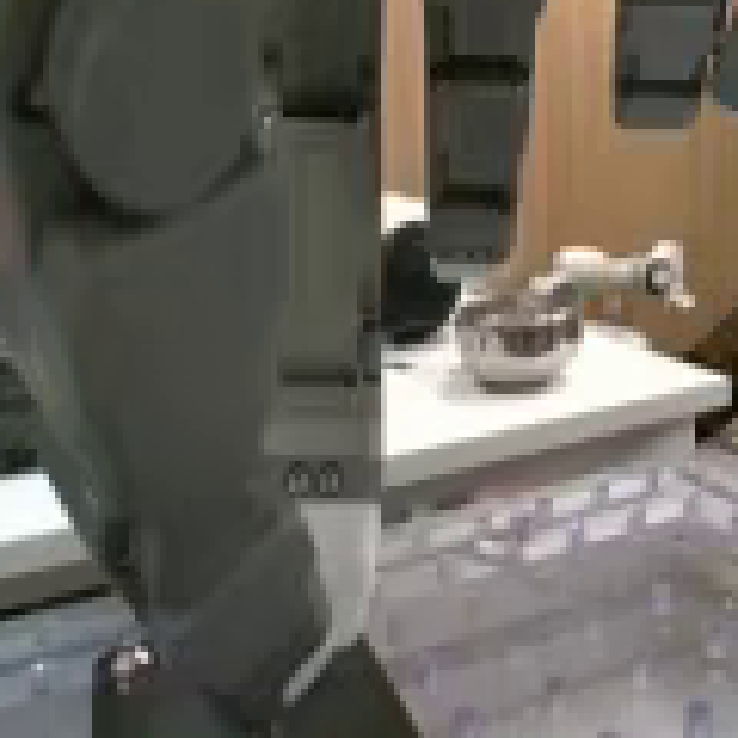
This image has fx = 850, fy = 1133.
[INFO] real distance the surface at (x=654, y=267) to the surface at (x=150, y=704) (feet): 9
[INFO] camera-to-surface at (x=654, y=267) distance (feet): 9
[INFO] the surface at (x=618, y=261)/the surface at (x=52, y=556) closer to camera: surface at (x=52, y=556)
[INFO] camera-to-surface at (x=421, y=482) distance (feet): 2
